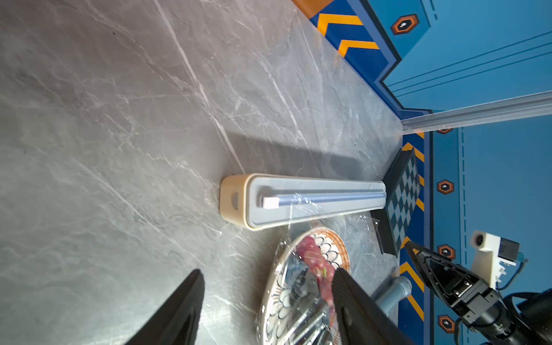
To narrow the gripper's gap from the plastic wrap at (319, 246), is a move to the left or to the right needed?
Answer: right
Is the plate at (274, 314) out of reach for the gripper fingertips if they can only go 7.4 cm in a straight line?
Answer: yes
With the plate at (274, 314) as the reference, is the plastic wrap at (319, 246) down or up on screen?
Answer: up
